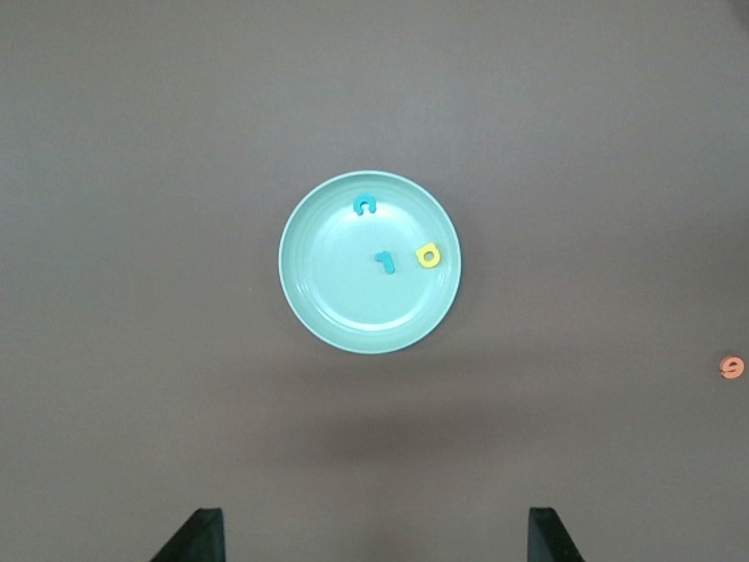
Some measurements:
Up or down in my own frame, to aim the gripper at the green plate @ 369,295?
up
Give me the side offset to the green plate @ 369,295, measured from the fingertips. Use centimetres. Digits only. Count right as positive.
-3.7
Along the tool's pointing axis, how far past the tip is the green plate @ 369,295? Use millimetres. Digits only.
427
